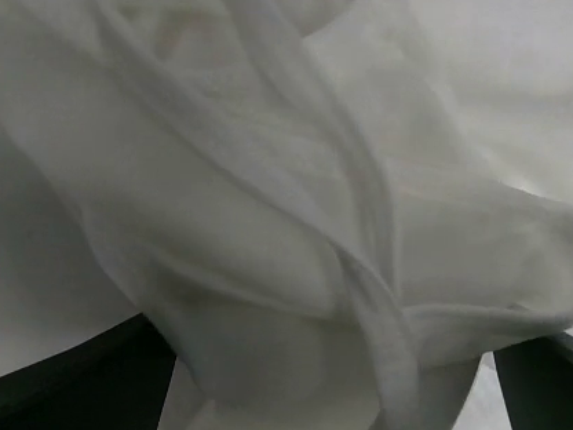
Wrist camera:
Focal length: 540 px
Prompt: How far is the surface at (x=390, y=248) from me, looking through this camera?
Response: 13 cm

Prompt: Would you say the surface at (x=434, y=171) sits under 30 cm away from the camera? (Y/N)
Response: Y

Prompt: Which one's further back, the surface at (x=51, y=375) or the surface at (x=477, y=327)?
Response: The surface at (x=477, y=327)

